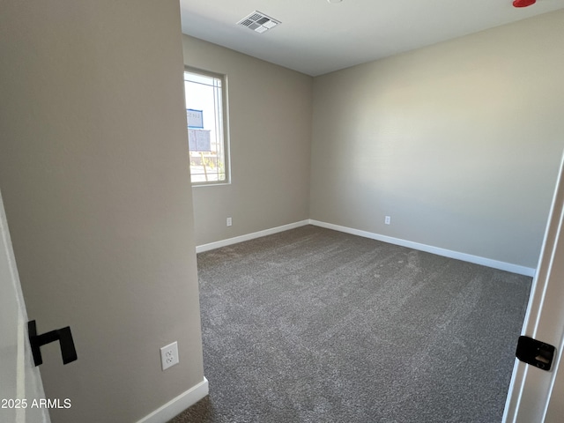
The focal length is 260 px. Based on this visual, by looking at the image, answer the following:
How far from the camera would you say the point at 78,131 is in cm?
89

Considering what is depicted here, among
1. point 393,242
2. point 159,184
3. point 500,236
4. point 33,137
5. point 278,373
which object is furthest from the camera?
point 393,242

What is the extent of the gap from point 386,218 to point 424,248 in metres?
0.67

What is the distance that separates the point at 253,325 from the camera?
79.7 inches

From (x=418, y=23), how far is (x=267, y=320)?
10.7 ft

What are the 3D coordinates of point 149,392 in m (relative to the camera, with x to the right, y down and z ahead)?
(-0.62, 0.84, 1.21)

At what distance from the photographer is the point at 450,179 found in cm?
331

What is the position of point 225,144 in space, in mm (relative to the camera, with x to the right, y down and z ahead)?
(-792, -940, 3613)

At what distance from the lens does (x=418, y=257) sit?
11.1 feet

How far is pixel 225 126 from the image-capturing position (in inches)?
140

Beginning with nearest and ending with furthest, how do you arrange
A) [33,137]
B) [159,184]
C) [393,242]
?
[33,137], [159,184], [393,242]

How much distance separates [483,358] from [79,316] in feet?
7.57

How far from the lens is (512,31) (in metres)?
2.70

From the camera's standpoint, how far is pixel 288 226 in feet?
15.5

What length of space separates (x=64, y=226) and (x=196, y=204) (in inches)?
99.4

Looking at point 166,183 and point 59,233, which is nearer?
point 59,233

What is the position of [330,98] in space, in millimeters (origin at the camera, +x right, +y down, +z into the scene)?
(812, -1914, 4383)

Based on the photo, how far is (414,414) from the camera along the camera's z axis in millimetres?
1337

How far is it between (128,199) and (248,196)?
9.78ft

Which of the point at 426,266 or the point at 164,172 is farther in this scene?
the point at 426,266

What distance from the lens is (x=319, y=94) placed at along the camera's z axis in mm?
4531

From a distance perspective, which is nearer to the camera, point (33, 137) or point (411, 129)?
point (33, 137)

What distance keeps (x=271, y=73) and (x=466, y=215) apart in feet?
11.0
